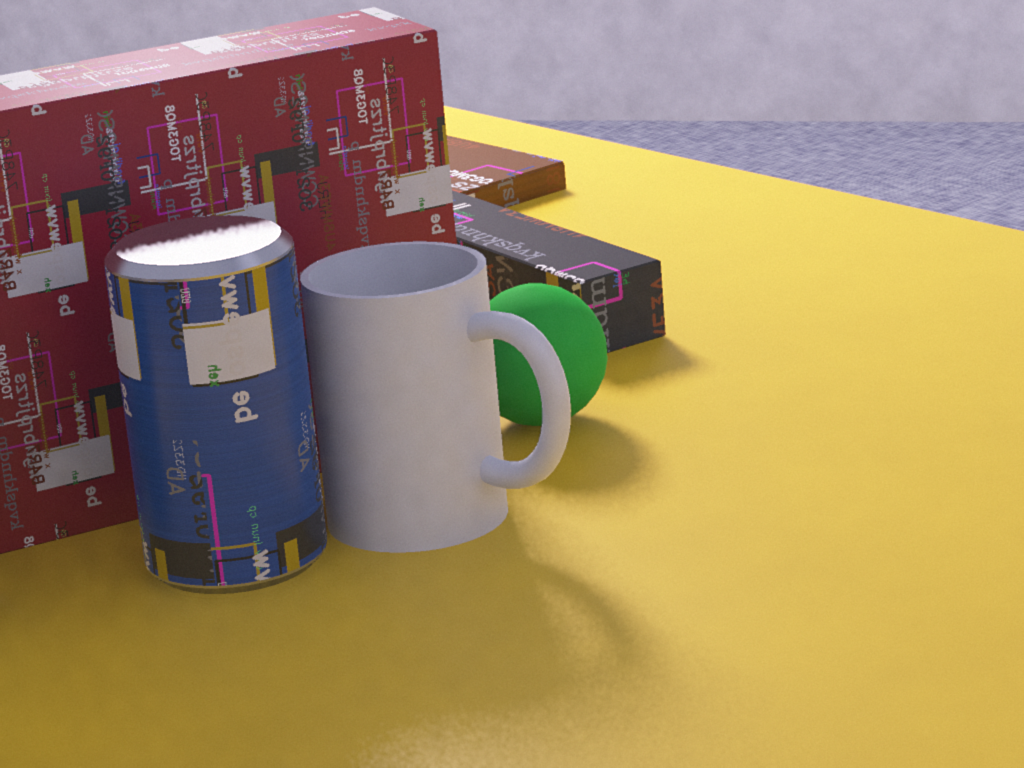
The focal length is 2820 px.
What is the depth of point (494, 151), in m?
1.481
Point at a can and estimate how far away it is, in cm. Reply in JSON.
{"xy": [217, 402], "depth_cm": 96.6}
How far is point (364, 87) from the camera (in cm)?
106.3
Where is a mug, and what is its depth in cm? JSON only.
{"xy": [418, 396], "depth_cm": 99.7}
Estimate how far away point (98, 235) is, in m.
1.030
